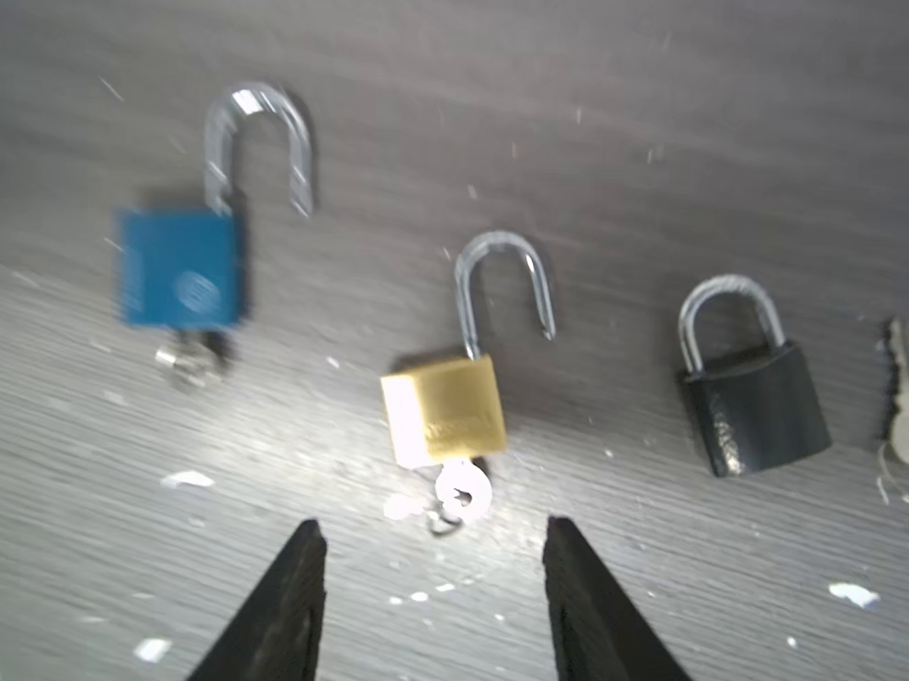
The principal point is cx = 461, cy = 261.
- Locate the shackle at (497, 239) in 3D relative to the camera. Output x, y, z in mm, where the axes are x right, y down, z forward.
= [19, -10, 146]
